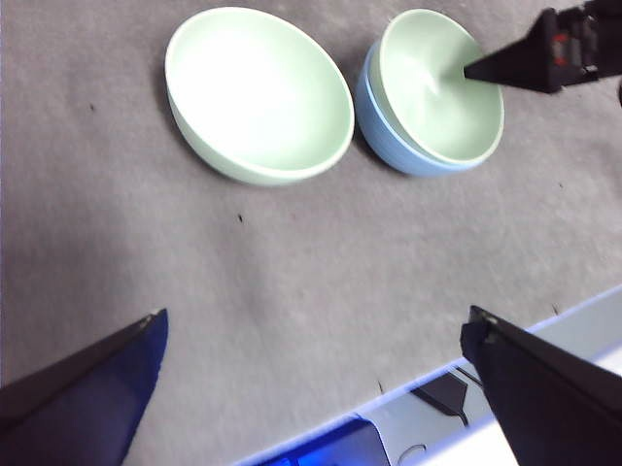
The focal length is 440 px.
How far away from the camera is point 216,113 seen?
34.1cm

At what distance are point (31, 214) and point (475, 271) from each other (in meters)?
0.353

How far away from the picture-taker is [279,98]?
0.366 m

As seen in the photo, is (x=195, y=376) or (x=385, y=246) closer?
(x=195, y=376)

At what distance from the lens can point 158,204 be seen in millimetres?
303

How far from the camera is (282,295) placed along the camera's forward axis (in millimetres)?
318

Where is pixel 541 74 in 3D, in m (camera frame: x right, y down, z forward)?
(0.179, -0.128, 0.355)

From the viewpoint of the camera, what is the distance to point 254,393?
285 mm

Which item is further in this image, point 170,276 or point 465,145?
point 465,145

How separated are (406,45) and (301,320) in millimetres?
273

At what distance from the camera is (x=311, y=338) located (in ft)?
1.038

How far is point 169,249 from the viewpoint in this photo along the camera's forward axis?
295 mm

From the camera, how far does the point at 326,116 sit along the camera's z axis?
353mm

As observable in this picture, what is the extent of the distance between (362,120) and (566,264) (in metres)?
0.276

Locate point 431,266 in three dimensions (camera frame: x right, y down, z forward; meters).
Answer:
(0.100, 0.029, 0.390)

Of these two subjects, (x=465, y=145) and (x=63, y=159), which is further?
(x=465, y=145)

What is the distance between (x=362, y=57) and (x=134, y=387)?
42.3 cm

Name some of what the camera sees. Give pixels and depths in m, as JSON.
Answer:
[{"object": "lone bowl", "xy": [259, 92], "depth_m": 0.363}]
